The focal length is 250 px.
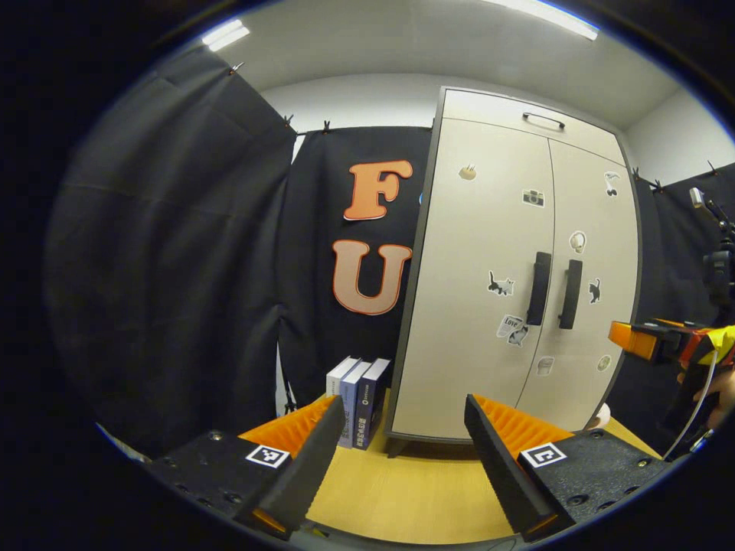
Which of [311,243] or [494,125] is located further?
[311,243]

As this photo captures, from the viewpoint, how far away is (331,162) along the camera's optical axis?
111.0 cm

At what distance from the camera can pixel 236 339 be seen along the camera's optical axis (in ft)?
2.923

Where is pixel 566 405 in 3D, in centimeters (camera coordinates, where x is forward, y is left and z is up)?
(34.7, -44.7, -35.4)

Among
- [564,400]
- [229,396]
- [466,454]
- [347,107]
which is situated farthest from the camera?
[347,107]

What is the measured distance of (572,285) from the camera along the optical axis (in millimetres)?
339

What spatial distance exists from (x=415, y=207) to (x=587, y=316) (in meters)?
0.814

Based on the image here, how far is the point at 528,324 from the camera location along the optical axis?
1.282 feet

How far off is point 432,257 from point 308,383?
1079 mm

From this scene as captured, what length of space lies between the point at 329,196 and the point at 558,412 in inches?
49.41

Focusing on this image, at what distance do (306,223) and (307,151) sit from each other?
46.7 cm

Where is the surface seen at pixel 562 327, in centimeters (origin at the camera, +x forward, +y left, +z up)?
(34.1, -35.9, -11.4)

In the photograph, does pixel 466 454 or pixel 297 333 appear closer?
pixel 466 454

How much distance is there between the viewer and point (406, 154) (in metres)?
1.018

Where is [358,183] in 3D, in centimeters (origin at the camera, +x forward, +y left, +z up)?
(106.4, 5.3, 48.3)

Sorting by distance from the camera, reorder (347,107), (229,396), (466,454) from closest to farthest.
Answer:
1. (466,454)
2. (229,396)
3. (347,107)

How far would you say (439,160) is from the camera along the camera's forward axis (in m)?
0.443

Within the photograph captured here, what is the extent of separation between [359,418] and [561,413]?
1.657 ft

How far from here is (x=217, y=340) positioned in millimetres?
783

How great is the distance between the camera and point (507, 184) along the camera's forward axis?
40.7cm

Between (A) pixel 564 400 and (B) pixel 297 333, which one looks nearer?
(A) pixel 564 400

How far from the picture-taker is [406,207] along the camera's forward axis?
1.004 m

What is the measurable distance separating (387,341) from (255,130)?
1.184 metres
